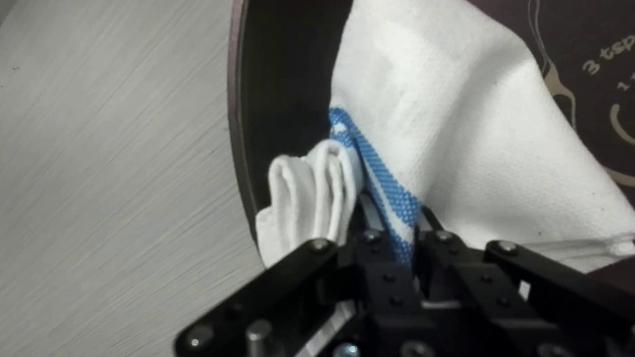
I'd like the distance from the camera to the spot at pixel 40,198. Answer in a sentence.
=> Its depth is about 29.4 cm.
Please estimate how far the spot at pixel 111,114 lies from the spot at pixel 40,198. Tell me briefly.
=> About 11.1 cm apart.
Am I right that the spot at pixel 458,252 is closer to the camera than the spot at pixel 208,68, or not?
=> Yes.
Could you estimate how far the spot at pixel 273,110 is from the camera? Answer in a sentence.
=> The camera is 15.9 cm from the spot at pixel 273,110.
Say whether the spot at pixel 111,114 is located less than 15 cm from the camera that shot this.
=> No.
